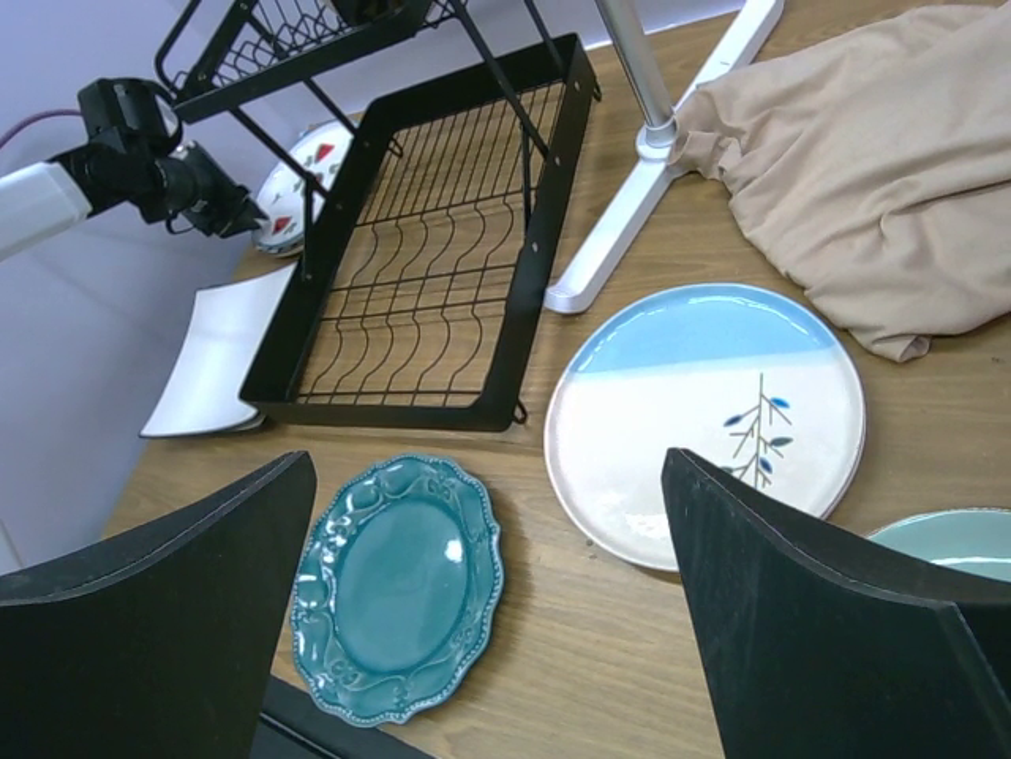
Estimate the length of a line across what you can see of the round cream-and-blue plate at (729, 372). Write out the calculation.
Physical size: about 20.8 cm
Edges: (548, 473), (852, 365)
Size in pixels = sqrt((852 - 548)^2 + (473 - 365)^2) = 323 px
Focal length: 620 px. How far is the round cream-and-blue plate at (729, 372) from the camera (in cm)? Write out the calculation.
Distance from the camera = focal length * physical size / size in pixels = 620 * 20.8 / 323 = 39.9 cm
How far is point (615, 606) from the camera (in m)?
0.41
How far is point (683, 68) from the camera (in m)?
0.60
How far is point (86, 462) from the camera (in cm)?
75.7
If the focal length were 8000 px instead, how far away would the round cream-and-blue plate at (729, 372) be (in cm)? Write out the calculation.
Distance from the camera = focal length * physical size / size in pixels = 8000 * 20.8 / 323 = 515.2 cm
